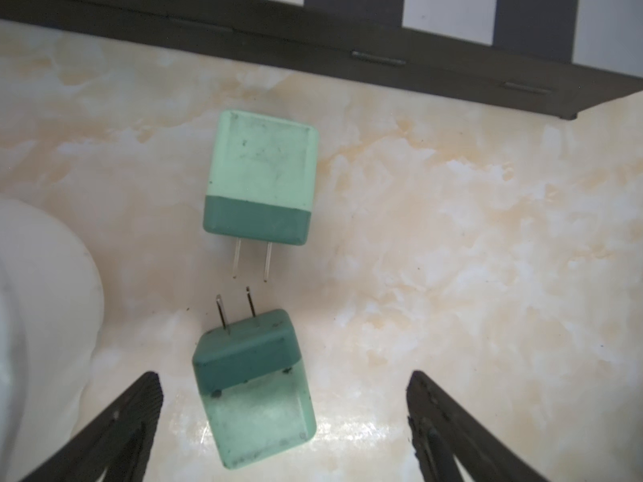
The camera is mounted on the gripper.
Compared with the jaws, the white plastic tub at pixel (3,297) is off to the left.
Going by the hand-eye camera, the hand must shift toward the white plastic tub up.
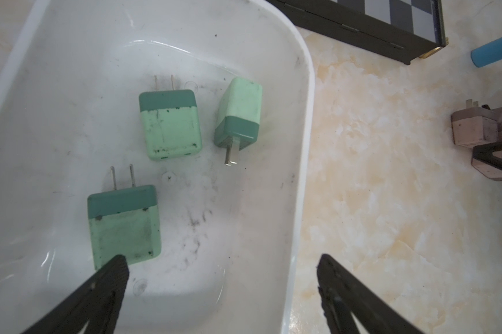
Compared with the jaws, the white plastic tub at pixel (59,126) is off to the left.
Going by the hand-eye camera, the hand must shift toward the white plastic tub up.
